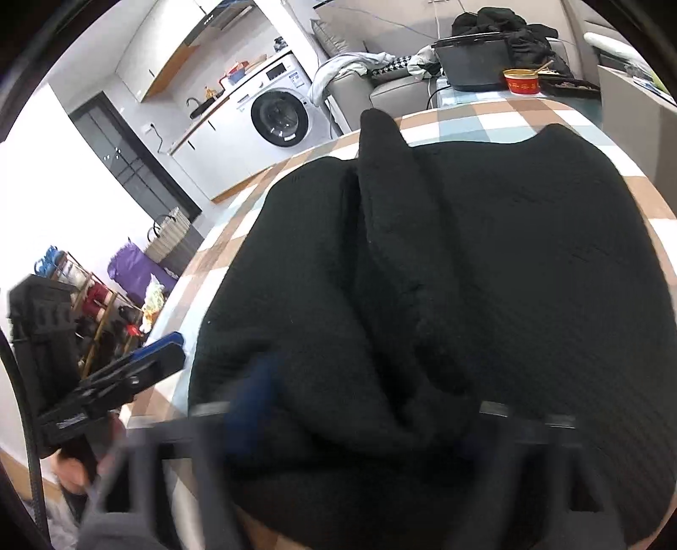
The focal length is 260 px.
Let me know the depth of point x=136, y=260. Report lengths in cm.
approximately 132 centimetres
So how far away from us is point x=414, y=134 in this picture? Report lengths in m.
approximately 0.33 metres
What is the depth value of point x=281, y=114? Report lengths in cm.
approximately 179 centimetres
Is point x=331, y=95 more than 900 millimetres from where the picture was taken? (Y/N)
Y
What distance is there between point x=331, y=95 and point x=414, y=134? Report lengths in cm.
approximately 146 centimetres
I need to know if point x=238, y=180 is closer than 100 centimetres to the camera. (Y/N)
N
